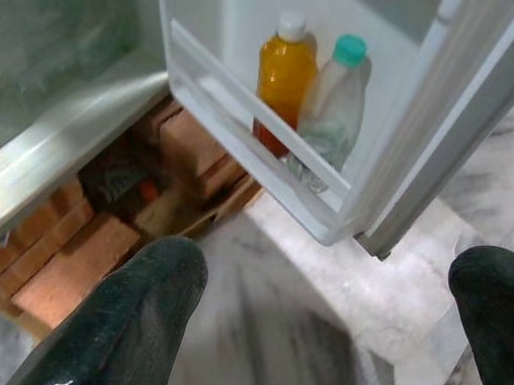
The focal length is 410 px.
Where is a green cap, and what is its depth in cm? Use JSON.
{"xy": [348, 55], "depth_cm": 37.4}
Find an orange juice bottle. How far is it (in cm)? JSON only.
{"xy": [287, 58], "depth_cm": 42.6}
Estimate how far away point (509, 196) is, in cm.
105.8
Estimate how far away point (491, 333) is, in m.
0.09
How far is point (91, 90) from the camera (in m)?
0.61
